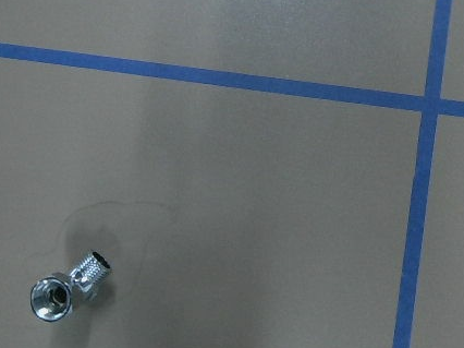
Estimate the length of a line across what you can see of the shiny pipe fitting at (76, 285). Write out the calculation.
Real size ≈ 4.9 cm
Opposite edges: (31, 308), (110, 268)
Size in pixels = sqrt((110 - 31)^2 + (308 - 268)^2) = 89 px
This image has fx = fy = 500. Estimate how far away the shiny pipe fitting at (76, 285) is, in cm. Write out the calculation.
Distance from the camera = focal length * real size / size in pixels = 500 * 4.9 / 89 = 27.5 cm
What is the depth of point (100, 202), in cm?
34.0
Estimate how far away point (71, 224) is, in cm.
34.0
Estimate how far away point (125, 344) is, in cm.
32.9
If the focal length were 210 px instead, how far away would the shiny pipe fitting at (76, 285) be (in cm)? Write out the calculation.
Distance from the camera = focal length * real size / size in pixels = 210 * 4.9 / 89 = 11.6 cm
